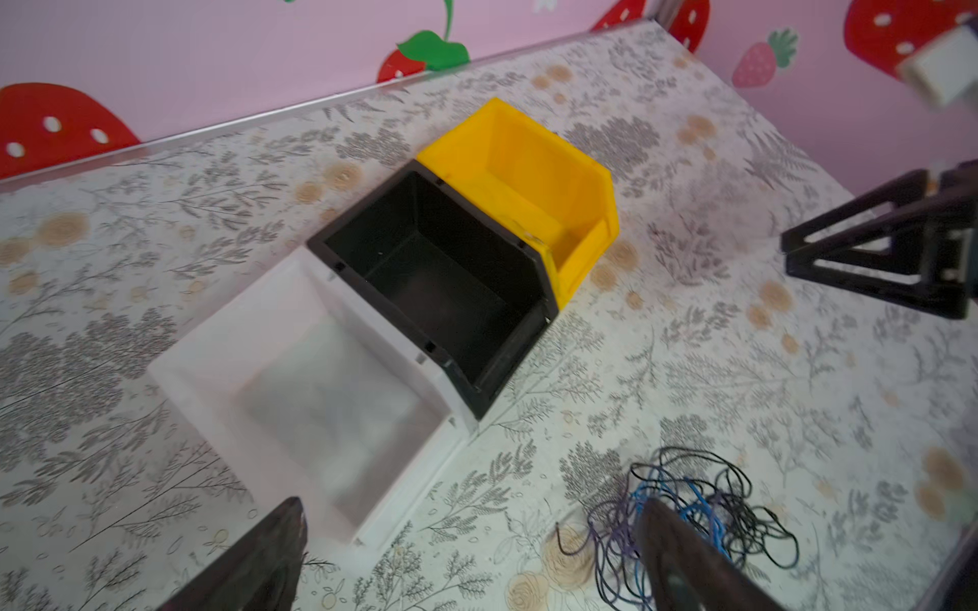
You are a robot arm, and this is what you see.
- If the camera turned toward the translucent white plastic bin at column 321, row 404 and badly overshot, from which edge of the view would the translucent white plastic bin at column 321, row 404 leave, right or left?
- Right
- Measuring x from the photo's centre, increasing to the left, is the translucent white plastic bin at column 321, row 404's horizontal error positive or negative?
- Positive
